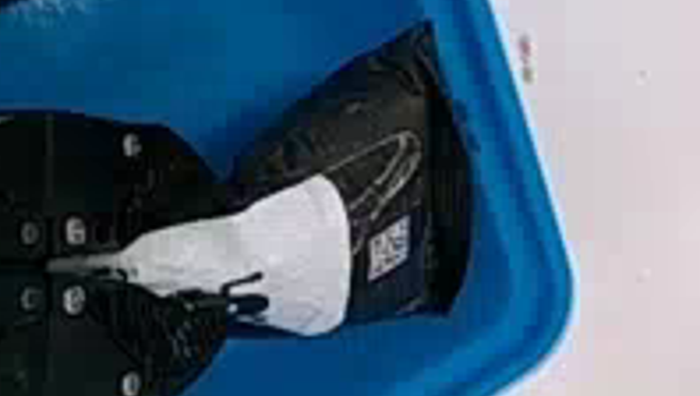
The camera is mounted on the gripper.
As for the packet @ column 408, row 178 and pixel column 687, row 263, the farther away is pixel column 687, row 263.
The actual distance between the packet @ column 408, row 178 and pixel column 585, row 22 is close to 14 centimetres.
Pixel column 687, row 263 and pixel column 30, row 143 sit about 27 centimetres from each other.
